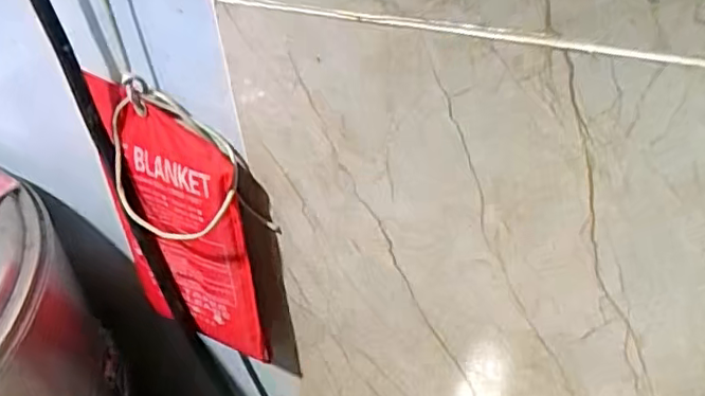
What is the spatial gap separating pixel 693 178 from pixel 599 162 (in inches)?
2.13

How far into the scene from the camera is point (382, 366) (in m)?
0.693

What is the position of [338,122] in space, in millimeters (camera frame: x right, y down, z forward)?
(-13, -67, 563)

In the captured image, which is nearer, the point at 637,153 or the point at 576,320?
the point at 637,153

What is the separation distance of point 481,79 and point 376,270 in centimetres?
24.8

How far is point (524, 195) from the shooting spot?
455 millimetres

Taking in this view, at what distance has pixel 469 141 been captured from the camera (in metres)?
0.468

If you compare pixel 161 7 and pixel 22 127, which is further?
pixel 22 127

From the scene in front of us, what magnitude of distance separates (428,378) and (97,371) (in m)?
0.430

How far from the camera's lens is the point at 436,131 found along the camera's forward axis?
493 millimetres

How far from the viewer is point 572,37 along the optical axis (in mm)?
380

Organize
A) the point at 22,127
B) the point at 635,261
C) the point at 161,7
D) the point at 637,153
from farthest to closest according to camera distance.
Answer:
the point at 22,127 → the point at 161,7 → the point at 635,261 → the point at 637,153

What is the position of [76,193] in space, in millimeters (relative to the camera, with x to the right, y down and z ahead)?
(-375, -6, 866)

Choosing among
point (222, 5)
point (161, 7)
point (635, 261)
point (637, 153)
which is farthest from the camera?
point (161, 7)

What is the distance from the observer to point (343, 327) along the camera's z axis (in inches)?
27.35

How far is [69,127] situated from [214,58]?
0.257 metres

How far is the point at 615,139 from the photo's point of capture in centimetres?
39.1

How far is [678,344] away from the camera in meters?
0.463

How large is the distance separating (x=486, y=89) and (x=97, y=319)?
0.637 meters

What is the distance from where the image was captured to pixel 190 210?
0.653 m

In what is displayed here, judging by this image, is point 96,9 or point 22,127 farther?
point 22,127

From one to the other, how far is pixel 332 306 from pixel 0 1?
1.575ft

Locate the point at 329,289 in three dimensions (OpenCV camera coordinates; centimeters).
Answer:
(-2.4, 9.6, 66.7)
